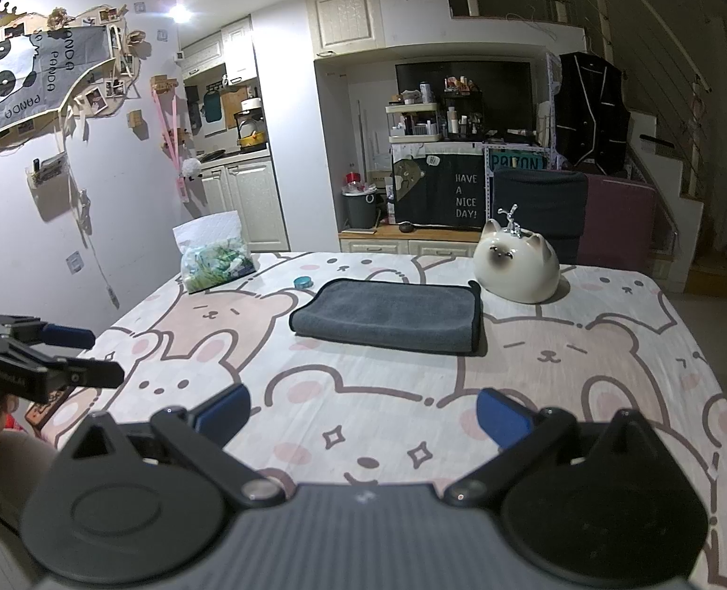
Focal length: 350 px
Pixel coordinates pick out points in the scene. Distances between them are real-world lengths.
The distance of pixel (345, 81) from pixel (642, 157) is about 213.0 cm.
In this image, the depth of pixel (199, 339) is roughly 59.4 cm.
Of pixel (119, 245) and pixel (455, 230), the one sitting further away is pixel (455, 230).
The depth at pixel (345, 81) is 230.5 cm.
